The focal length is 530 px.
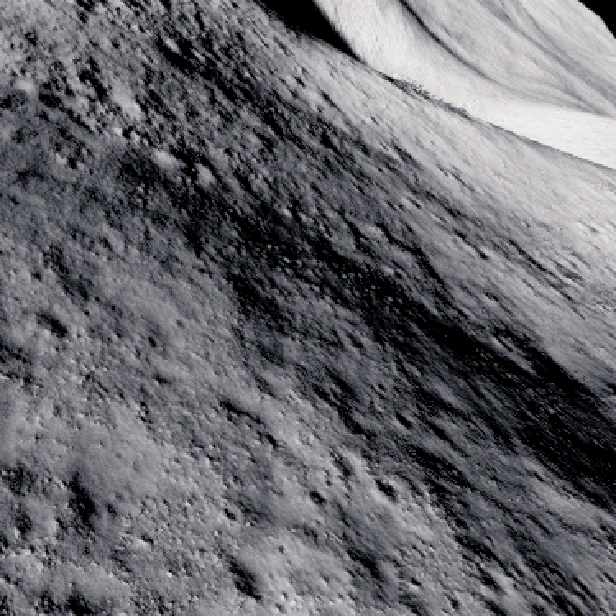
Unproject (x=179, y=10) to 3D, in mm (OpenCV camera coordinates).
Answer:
(-7174, -17074, 31745)

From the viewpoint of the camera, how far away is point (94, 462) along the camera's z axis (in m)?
8.04

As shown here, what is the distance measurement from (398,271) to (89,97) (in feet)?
39.3

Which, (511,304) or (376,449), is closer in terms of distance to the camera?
(376,449)

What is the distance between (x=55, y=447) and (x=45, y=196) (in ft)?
24.0

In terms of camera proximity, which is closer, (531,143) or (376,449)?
(376,449)

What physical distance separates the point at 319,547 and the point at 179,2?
33.9 metres

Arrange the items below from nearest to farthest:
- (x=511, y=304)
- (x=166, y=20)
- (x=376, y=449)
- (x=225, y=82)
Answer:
(x=376, y=449), (x=511, y=304), (x=225, y=82), (x=166, y=20)

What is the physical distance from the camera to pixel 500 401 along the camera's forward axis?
13.8m

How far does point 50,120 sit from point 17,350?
9.67 metres

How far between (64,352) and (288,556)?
518 cm

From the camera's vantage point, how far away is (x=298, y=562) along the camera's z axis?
307 inches

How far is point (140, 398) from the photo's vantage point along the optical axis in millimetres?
9327

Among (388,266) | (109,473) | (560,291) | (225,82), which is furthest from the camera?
(225,82)

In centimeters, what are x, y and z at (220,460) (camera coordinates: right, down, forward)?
(-141, 256, 886)

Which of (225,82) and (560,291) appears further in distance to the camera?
(225,82)

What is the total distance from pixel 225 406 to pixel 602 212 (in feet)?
124

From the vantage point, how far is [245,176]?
1956cm

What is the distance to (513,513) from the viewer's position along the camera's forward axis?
10.1 meters

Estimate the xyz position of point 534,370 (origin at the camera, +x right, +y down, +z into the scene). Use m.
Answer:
(7.41, 2.03, 16.36)

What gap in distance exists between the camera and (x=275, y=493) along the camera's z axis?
8713 mm

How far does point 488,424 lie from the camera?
12.5 m

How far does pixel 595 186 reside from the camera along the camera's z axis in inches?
1639
